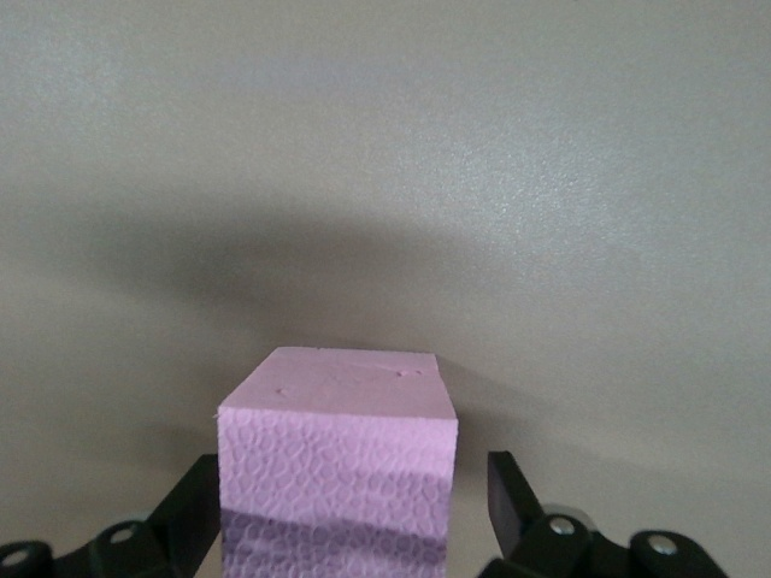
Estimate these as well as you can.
Prompt: State the up/down offset of the pink block at (339, 436) from the gripper's pointing line in the end effector's frame.
Response: 3.2 centimetres up

